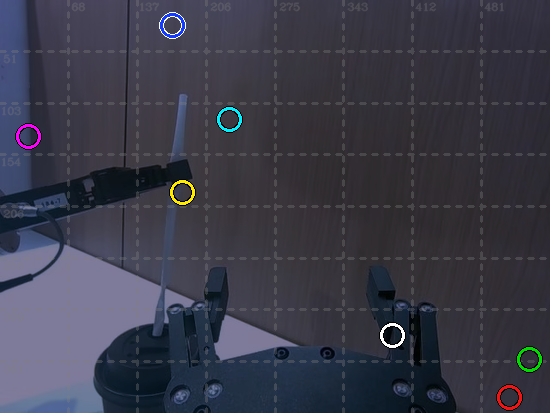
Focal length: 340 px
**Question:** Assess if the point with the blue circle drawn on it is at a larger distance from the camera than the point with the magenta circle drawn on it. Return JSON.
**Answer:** {"value": false}

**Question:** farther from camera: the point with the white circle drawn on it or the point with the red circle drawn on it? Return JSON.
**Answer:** {"value": "point with the red circle drawn on it"}

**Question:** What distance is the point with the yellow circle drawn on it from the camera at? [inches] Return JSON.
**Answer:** {"value_in": 22.4}

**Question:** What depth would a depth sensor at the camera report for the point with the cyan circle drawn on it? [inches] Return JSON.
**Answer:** {"value_in": 19.5}

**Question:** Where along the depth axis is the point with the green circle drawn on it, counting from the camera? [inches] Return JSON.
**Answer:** {"value_in": 12.9}

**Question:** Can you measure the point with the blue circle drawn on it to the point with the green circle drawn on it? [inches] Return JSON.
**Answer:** {"value_in": 24.9}

